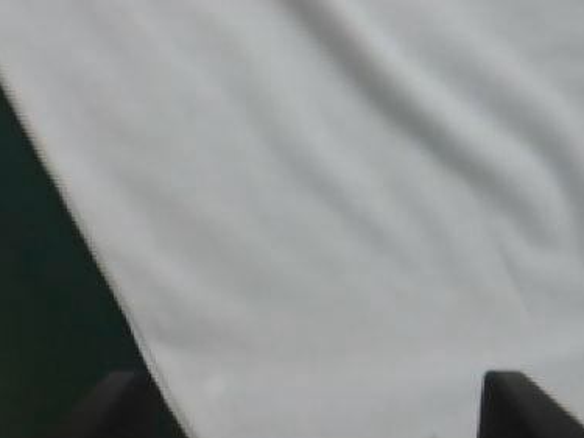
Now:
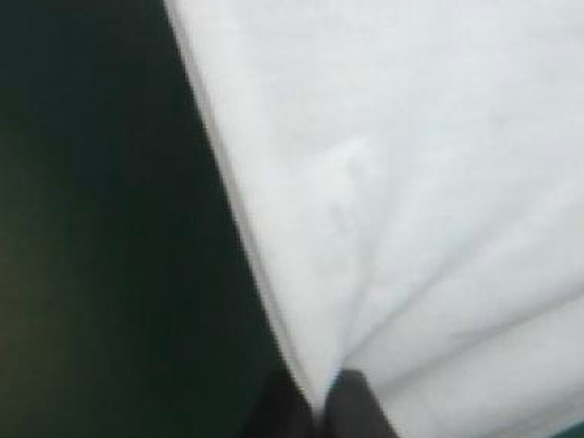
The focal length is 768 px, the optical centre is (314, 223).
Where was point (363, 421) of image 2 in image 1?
on the gripper
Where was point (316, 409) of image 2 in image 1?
on the gripper
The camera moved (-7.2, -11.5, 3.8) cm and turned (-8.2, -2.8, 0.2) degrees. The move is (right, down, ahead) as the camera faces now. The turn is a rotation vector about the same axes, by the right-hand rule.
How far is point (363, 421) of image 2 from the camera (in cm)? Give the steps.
Match in image 1: it moves with the camera, so can't triangulate
Estimated depth ≈ 9.8 cm
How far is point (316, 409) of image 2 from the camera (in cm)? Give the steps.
Match in image 1: it moves with the camera, so can't triangulate
Estimated depth ≈ 10.2 cm
